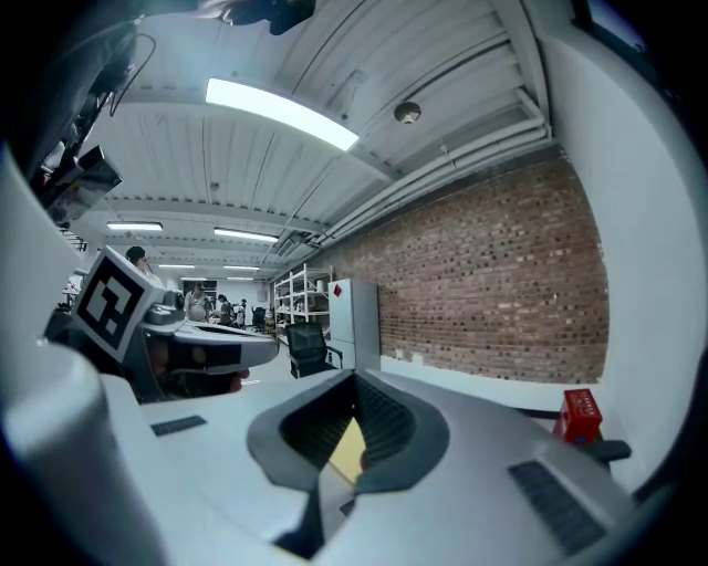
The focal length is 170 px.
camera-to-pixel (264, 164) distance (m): 1.54
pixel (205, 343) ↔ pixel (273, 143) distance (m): 2.03
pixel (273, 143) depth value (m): 1.28
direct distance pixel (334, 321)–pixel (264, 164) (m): 2.17
